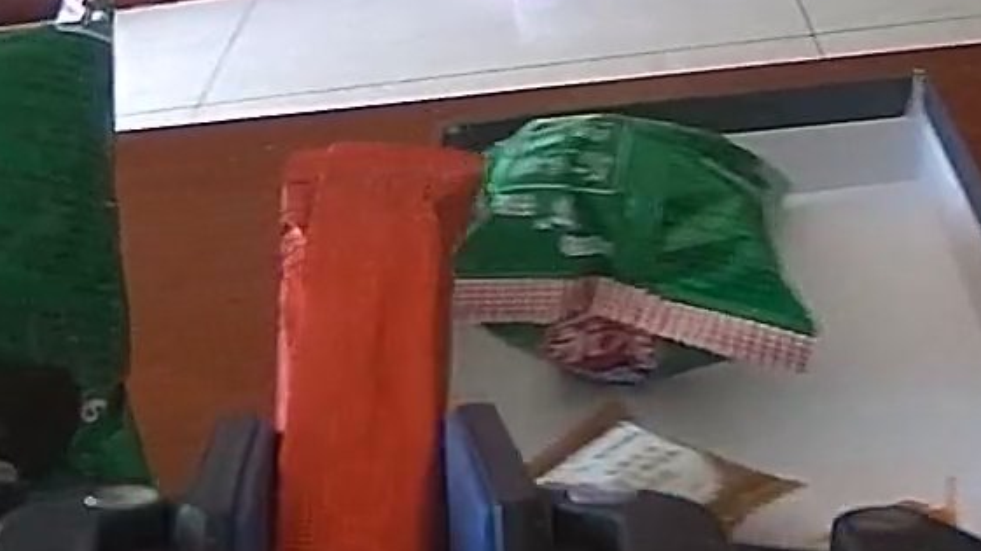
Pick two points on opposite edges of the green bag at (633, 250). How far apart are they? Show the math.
True size ≈ 6.8 cm
Opposite edges: (628, 113), (638, 362)
Size in the image = √((638 − 628)² + (362 − 113)²) = 249 px
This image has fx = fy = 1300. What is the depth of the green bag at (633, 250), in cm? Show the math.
Distance from the camera = focal length × true size ÷ size in the image = 1300 × 6.8 ÷ 249 = 35.5 cm
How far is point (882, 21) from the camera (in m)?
1.58
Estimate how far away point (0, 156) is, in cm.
23.9
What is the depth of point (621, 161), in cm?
34.0
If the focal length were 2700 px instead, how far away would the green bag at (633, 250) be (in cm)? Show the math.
Distance from the camera = focal length × true size ÷ size in the image = 2700 × 6.8 ÷ 249 = 73.7 cm
